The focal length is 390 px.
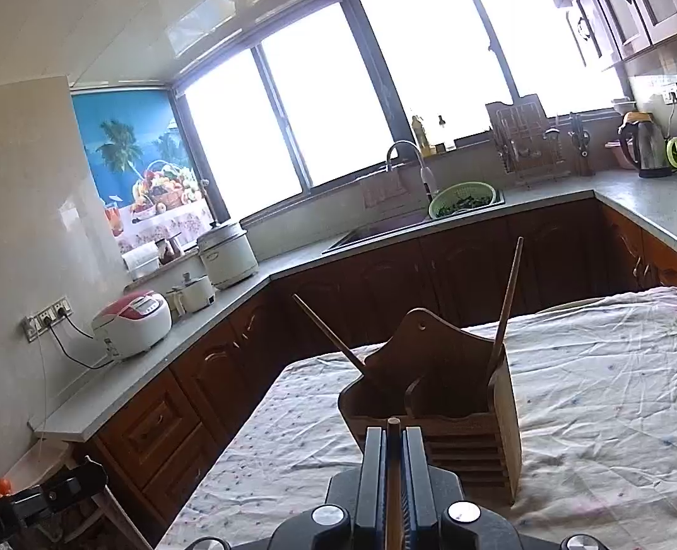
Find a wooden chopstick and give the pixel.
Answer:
(395, 536)

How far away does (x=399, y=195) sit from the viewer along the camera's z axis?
1.991 meters

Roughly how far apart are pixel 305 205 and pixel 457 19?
1408 millimetres

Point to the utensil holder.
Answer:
[447, 410]

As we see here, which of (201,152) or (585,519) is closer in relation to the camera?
(585,519)

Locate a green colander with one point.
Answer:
[463,202]

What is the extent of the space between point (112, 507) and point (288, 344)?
1642 mm

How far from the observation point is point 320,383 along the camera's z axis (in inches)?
26.78

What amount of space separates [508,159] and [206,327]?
1.458m

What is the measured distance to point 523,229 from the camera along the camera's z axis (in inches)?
51.85

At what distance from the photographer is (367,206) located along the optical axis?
209.6cm

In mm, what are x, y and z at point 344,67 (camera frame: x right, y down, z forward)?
(0, -1247, 2087)

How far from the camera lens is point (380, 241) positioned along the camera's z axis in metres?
1.548

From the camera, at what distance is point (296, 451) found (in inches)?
20.24

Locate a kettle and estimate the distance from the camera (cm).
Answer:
[643,148], 107.6 cm

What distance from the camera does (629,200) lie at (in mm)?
892

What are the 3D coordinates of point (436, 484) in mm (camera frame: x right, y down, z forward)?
(23, 50, 82)

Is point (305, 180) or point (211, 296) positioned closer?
point (211, 296)

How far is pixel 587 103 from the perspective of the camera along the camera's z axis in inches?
63.95

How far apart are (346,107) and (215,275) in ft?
3.980

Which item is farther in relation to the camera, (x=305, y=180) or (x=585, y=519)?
(x=305, y=180)
